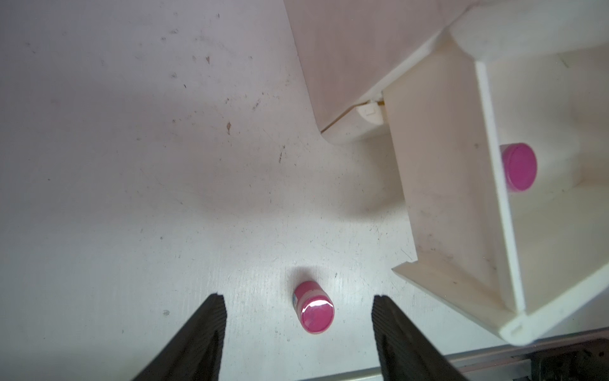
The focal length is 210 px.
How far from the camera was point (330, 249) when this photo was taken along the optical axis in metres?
0.230

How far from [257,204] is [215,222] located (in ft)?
0.137

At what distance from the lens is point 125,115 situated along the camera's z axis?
183mm

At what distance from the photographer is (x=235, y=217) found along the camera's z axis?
20.5cm

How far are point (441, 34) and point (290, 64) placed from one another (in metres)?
0.164

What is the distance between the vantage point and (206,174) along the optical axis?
199mm

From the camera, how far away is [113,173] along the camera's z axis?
180 mm

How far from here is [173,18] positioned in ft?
0.639

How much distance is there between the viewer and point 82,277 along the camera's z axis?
0.173 metres

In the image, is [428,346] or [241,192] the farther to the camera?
[241,192]

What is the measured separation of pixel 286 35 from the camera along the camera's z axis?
0.223m

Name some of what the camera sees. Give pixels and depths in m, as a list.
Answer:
- scuffed white tabletop (132,164): 0.184 m
- glossy round lid (315,311): 0.193 m

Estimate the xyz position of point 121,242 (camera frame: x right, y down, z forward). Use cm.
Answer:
(-15.6, 4.4, 18.1)

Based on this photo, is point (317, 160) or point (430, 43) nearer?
point (430, 43)

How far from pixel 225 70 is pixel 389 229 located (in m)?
0.237

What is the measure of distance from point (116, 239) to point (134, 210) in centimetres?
2.6

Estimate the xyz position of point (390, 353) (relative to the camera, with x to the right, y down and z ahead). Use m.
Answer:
(0.032, 0.059, 0.080)

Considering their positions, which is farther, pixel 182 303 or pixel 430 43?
pixel 182 303
